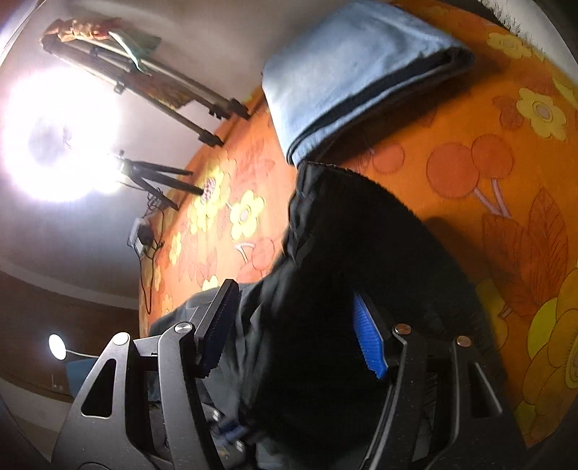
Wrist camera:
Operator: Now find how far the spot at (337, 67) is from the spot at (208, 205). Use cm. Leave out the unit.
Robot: 29.9
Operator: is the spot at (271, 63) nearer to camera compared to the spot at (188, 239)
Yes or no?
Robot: Yes
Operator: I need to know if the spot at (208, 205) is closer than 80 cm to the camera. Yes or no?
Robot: Yes
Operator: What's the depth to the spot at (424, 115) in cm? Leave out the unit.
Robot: 16.3
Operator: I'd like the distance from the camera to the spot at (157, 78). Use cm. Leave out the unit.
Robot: 28.0
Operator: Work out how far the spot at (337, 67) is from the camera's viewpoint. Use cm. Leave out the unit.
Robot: 20.9
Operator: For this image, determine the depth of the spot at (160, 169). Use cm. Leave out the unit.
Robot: 40.4
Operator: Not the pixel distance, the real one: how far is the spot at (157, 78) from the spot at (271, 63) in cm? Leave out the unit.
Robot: 20.7
